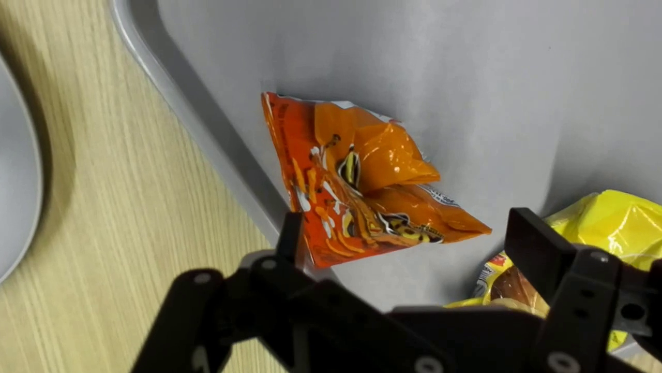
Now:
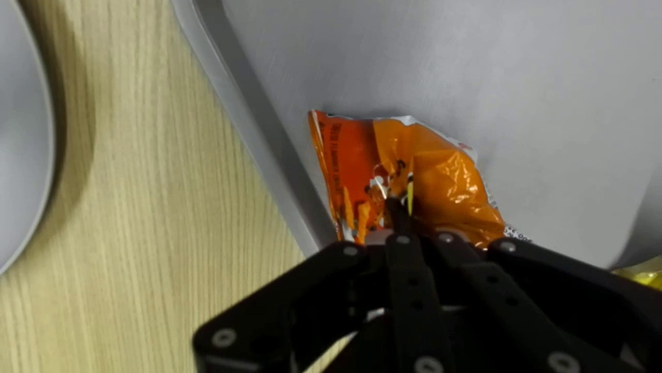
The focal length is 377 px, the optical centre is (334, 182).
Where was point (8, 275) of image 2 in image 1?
[21, 270]
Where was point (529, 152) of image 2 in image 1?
[448, 123]
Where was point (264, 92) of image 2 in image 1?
[209, 95]
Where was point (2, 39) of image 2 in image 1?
out of view
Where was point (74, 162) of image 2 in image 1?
[61, 170]
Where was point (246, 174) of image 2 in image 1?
[205, 166]
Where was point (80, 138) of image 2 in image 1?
[62, 149]
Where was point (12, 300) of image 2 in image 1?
[28, 290]
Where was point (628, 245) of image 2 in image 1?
[550, 197]
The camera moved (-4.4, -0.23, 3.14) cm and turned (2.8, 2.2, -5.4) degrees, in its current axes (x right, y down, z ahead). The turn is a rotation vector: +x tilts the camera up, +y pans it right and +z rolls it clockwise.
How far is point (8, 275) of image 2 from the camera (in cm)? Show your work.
Match in image 1: (21, 270)
Lens distortion: small
Corrected for the turn = (21, 270) rotated by (-2.8, -2.2, 5.4) degrees = (-16, 261)
Parallax in x = -16 - 8 = -24 px
Pixels from centre = -16 - 334 = -350 px
Depth = (focal length * move right - pixels from centre * move ahead) / parallax = (377 * (-4.4) - (-350) * 3.14) / (-24) = (-1658.8 - (-1099)) / (-24) = -559.8 / (-24) = 23.3 cm
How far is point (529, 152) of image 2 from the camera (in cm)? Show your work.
Match in image 1: (448, 123)
Lens distortion: small
Corrected for the turn = (448, 123) rotated by (-2.8, -2.2, 5.4) degrees = (436, 152)
Parallax in x = 436 - 529 = -93 px
Pixels from centre = 436 - 334 = 102 px
Depth = (focal length * move right - pixels from centre * move ahead) / parallax = (377 * (-4.4) - 102 * 3.14) / (-93) = (-1658.8 - 320.28) / (-93) = -1979.08 / (-93) = 21.3 cm
